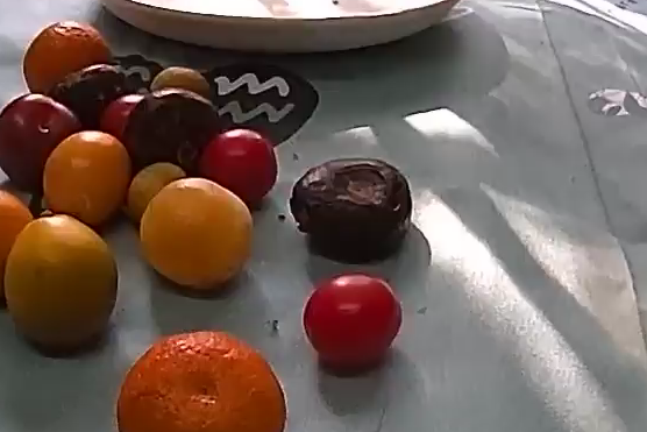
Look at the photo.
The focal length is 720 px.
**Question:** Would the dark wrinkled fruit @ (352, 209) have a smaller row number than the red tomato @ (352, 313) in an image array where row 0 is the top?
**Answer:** Yes.

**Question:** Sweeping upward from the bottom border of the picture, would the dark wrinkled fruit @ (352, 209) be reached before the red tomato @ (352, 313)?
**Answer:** No.

